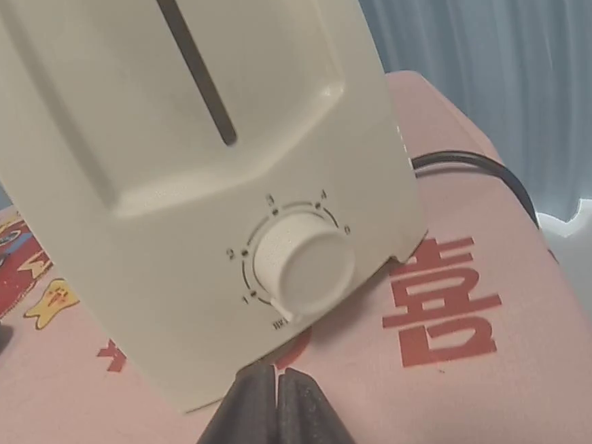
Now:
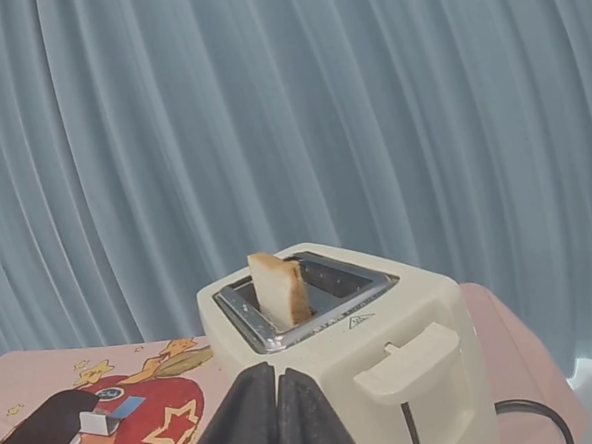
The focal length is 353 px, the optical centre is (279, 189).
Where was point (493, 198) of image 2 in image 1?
[443, 25]
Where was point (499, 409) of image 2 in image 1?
[419, 167]
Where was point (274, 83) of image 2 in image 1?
out of view
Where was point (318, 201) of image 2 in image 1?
hidden
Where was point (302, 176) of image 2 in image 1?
hidden
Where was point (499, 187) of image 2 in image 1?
[450, 13]
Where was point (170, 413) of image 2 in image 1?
hidden
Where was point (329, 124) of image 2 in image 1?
out of view
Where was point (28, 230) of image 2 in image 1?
out of view
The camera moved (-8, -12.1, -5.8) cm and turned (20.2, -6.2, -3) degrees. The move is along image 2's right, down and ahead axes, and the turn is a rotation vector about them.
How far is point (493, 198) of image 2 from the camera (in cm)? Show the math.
Match in image 1: (443, 25)
Lens distortion: too large to triangulate
Depth ≈ 86.5 cm
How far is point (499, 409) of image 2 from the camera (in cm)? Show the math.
Match in image 1: (419, 167)
Lens distortion: too large to triangulate
Depth ≈ 22.7 cm
